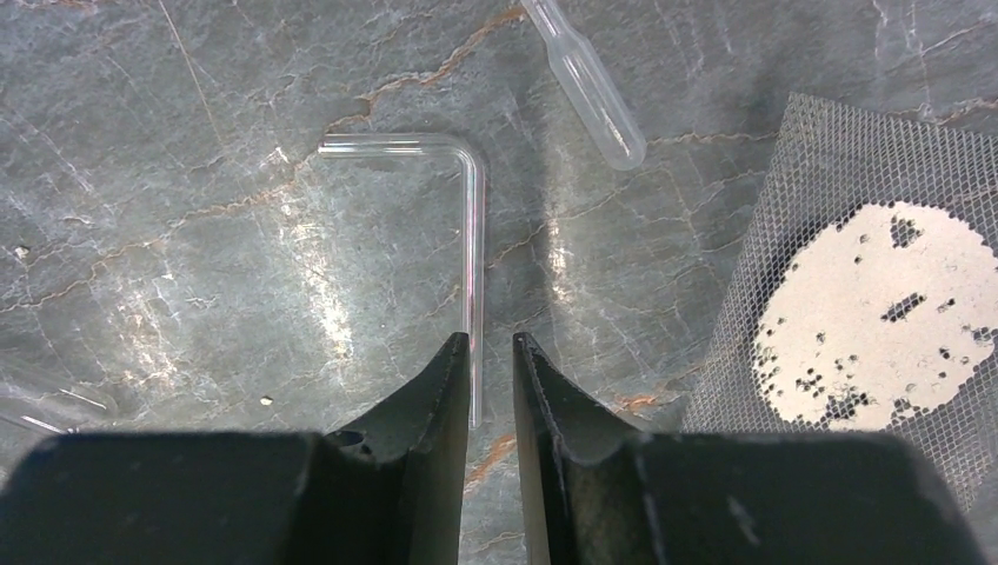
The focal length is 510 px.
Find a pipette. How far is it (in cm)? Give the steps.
Position in the image: (573, 59)
Opposite edges: (565, 91), (604, 68)
Apparent size = sqrt((604 - 565)**2 + (91 - 68)**2) = 45 px
True size ~ 1.2 cm
Depth = focal length * true size / apparent size = 510 * 1.2 / 45 = 13.6 cm
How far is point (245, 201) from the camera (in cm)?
15.1
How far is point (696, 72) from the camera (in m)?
0.142
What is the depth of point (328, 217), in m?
0.153
